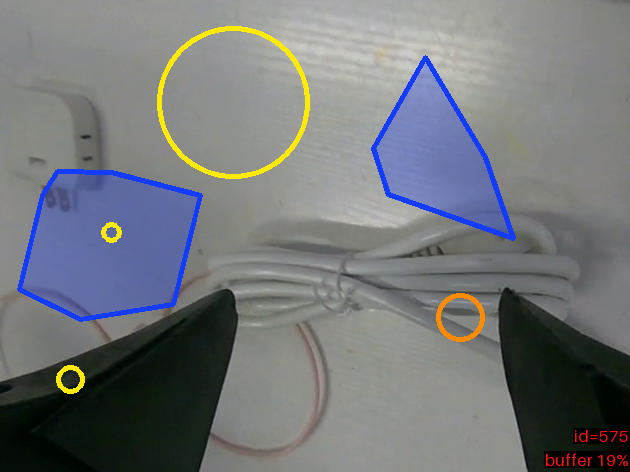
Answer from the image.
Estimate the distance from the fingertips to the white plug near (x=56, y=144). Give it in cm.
Right now, the white plug near (x=56, y=144) is 23.9 centimetres from the gripper tips.
